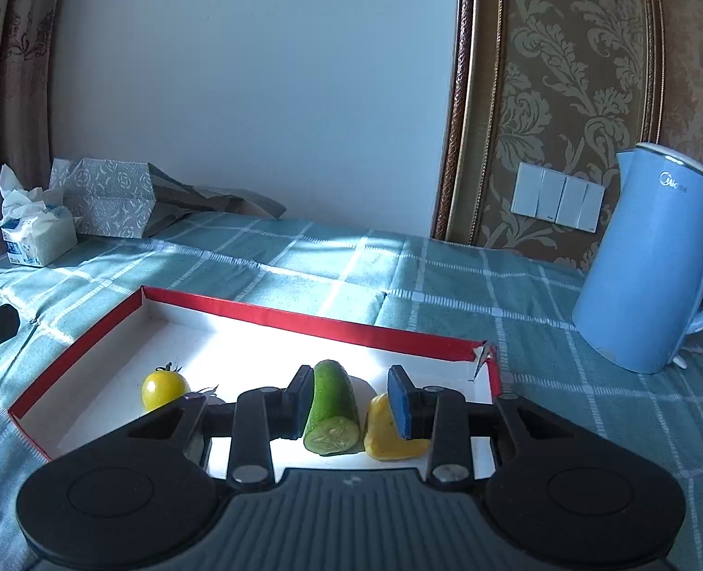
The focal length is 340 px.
Work out how far the small yellow tomato @ (164,390) is from the camera's viewpoint. Tell me briefly. Roughly 18.6 centimetres from the viewpoint.
Does the camera see the half cucumber @ (334,408) at a greater distance than the spot at pixel (418,564)? Yes.
In this picture, how far from the camera is the spot at pixel (467,266)? Tell me briefly. It's 45.5 centimetres away.
Tell me the distance from the camera to the spot at pixel (536,45). Tell me briefly. Close to 39.5 centimetres.
How far off is the half cucumber @ (334,408) from the spot at pixel (373,462)? Tell me briefly. That's roughly 4.5 centimetres.
As seen in the photo, which lies farther from the camera: the spot at pixel (163,220) or the spot at pixel (168,390)? Tell me briefly. The spot at pixel (163,220) is the more distant one.
which is nearer, the spot at pixel (373,462) or the spot at pixel (471,316)
Tell me briefly. I'd say the spot at pixel (373,462).
